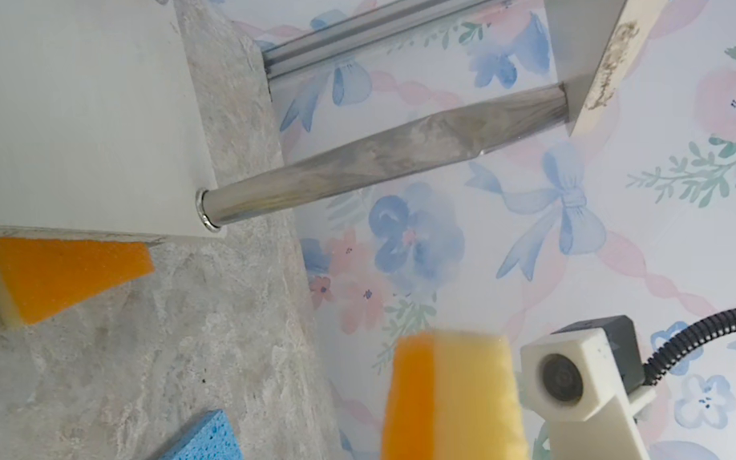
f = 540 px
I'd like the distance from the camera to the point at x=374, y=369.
The camera is 30.4in from the point at x=374, y=369.

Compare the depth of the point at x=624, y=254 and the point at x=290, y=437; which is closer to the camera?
The point at x=290, y=437 is nearer the lens.

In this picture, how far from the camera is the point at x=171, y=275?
That's 18.6in.

